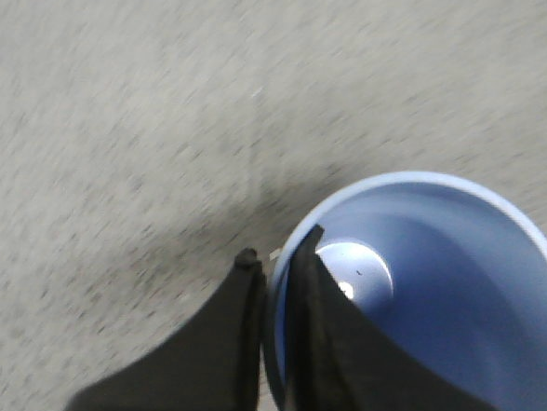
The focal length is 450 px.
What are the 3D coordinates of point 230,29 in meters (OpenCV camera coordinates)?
(-0.026, -0.106, 0.271)

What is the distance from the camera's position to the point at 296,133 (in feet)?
0.851

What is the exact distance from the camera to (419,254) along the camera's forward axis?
172 mm

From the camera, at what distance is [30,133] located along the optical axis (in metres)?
0.259

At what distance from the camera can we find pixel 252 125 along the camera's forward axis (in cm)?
26.0

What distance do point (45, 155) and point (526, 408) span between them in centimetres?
24.9

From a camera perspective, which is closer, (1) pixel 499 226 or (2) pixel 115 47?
(1) pixel 499 226

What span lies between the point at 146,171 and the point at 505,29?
0.230 metres

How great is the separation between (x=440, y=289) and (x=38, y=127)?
22.7cm

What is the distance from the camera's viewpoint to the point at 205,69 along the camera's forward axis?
0.266m

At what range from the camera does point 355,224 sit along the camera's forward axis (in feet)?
0.596

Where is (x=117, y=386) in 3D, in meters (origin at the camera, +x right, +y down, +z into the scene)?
(-0.021, 0.024, 0.064)

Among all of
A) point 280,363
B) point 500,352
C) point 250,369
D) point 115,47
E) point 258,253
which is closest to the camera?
point 250,369

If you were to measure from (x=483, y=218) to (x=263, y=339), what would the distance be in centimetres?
7.2

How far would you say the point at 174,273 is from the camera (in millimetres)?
245

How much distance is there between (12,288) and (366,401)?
0.769 feet

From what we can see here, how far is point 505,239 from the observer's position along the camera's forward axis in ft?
0.425

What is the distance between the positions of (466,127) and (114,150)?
201 mm

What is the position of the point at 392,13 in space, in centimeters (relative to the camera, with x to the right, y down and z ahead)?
(7.3, -11.7, 27.3)

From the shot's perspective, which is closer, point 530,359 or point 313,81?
point 530,359

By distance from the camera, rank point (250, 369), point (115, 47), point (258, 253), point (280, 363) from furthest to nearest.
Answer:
point (115, 47) → point (258, 253) → point (280, 363) → point (250, 369)

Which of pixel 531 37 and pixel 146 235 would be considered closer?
pixel 146 235

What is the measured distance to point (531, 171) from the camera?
0.255m
